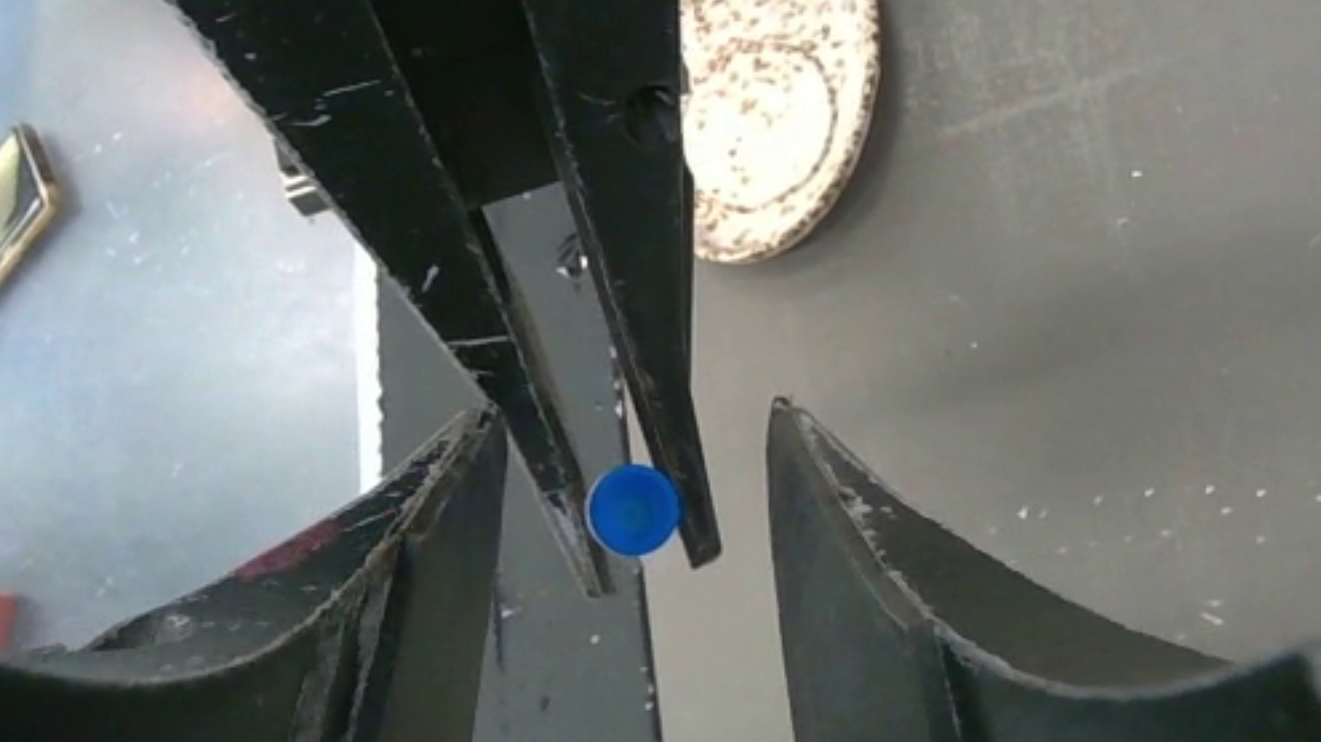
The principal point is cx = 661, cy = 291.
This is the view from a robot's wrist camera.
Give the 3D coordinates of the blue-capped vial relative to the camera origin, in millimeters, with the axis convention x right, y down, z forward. (-4, 30, 151)
